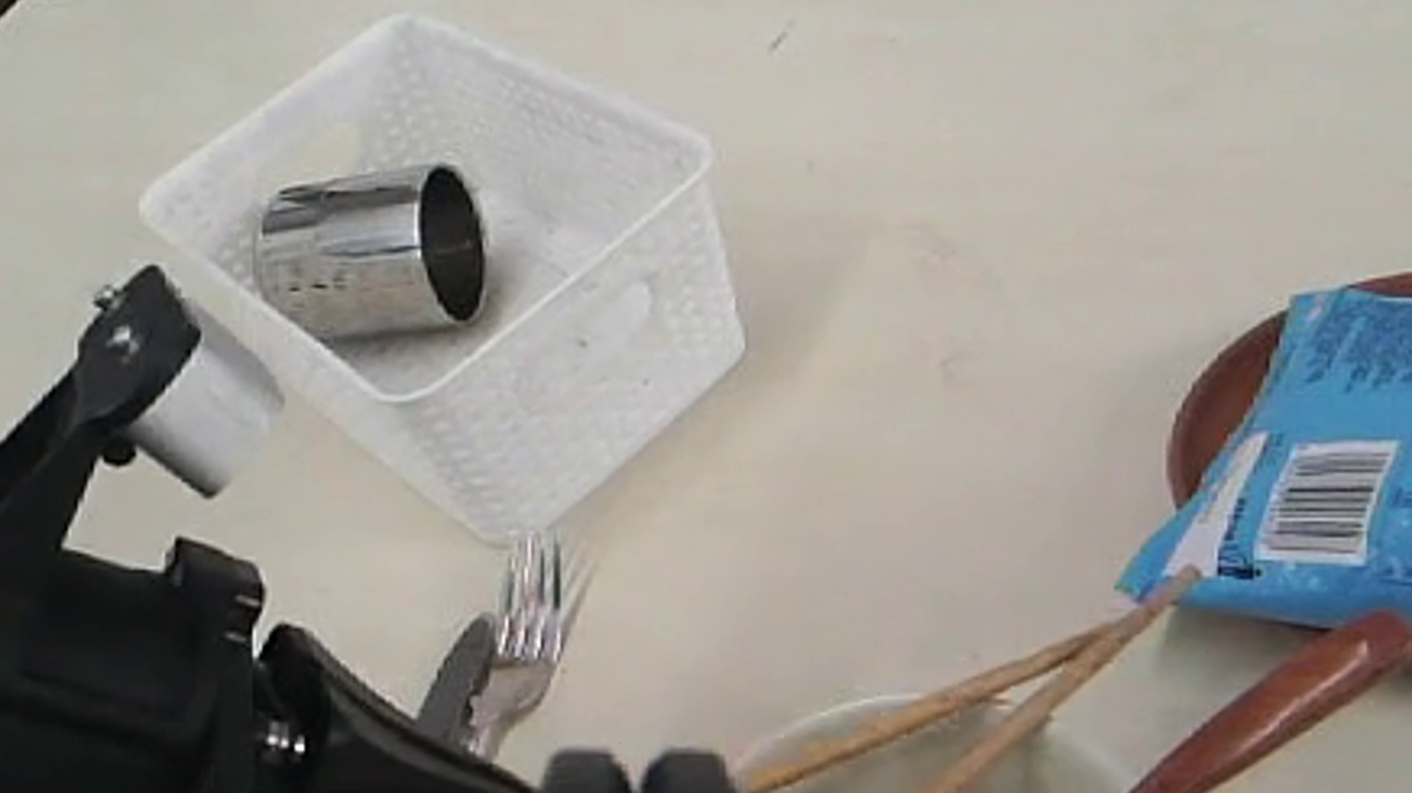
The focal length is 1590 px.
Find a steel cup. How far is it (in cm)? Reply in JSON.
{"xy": [370, 260], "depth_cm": 61.8}
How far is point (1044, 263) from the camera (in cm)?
57.8
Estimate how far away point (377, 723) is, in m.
0.333
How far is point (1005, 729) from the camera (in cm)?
39.3
